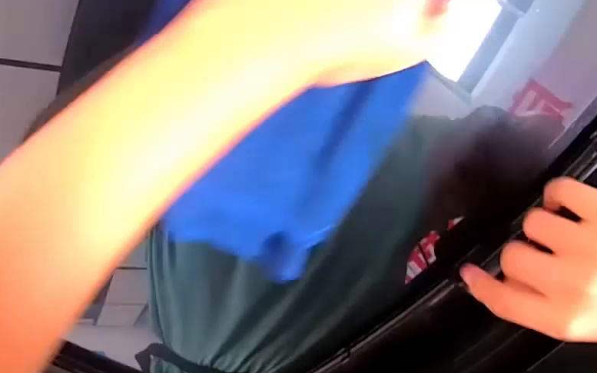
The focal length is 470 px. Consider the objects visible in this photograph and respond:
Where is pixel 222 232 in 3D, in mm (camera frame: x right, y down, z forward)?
(-45, 27, 276)

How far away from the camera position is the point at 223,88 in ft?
0.625

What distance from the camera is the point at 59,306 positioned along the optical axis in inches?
7.24

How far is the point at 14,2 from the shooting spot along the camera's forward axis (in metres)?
1.124

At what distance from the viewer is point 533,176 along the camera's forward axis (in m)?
0.296

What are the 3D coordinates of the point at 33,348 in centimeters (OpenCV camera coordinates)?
(-12.3, 7.5, 18.5)

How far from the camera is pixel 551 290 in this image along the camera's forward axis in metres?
0.234

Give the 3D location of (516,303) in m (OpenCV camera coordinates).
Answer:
(0.127, 0.067, 0.248)

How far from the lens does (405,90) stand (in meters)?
0.248

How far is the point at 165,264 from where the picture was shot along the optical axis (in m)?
0.526

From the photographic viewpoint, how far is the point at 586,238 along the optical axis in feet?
0.752

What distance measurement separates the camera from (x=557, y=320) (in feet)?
0.741
